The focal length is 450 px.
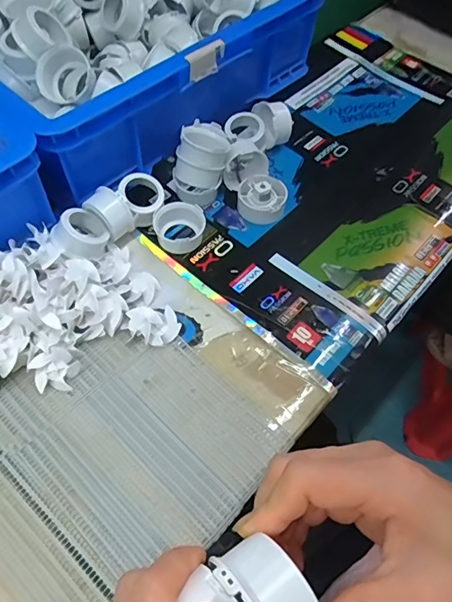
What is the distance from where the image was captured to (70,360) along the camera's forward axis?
1.277 feet

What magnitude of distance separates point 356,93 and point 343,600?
2.052ft

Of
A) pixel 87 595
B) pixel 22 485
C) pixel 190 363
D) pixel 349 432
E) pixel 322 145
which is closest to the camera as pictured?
pixel 87 595

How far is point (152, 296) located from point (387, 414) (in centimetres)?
85.4

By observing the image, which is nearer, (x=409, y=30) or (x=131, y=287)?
(x=131, y=287)

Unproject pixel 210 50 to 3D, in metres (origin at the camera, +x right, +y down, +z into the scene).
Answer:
(-0.016, -0.257, 0.459)

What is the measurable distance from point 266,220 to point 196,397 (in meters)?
0.215

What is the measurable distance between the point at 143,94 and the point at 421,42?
0.480 m

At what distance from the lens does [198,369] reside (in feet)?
1.333

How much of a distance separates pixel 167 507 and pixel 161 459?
3.7 centimetres

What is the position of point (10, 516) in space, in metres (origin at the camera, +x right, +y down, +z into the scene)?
(-0.163, 0.163, 0.338)

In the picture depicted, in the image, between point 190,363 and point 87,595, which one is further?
point 190,363

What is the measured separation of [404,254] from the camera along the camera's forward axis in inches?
18.63

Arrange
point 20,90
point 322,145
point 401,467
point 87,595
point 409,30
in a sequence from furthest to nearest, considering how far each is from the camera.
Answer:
point 409,30
point 322,145
point 20,90
point 87,595
point 401,467

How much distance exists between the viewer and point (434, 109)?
0.610 meters

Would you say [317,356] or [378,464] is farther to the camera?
[317,356]

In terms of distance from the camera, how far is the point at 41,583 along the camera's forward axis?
0.316 metres

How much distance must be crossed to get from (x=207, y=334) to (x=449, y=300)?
0.486m

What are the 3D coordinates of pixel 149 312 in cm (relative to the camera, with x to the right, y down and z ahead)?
(-7.2, 1.0, 41.7)

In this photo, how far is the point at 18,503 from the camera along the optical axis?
1.123 ft

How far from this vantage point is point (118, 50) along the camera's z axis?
0.540 m

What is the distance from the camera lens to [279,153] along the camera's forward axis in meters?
0.557

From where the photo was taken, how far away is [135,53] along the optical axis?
54.3cm
